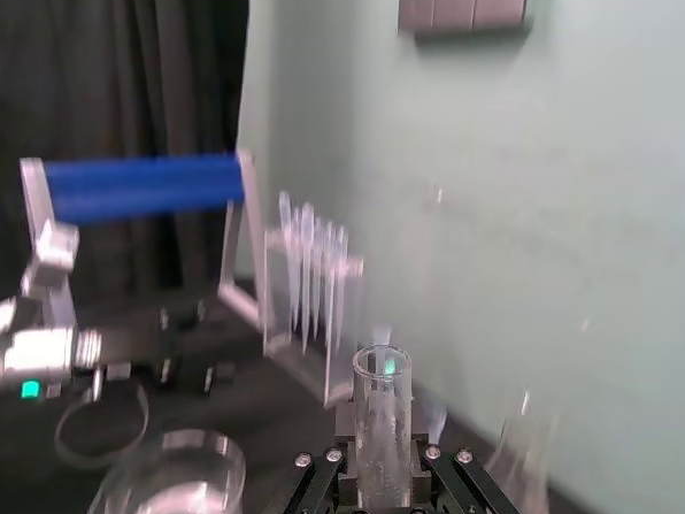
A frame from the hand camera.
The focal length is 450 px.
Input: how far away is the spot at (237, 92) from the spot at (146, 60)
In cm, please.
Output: Approx. 25.9 centimetres.
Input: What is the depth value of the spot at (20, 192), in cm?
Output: Approx. 114.8 centimetres.
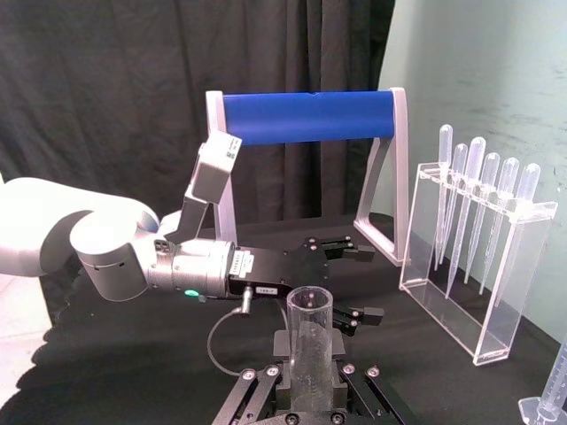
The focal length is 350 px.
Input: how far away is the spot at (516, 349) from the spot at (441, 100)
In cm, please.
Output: Approx. 76.1 centimetres.
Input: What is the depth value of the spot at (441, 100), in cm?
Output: Approx. 97.0 centimetres.
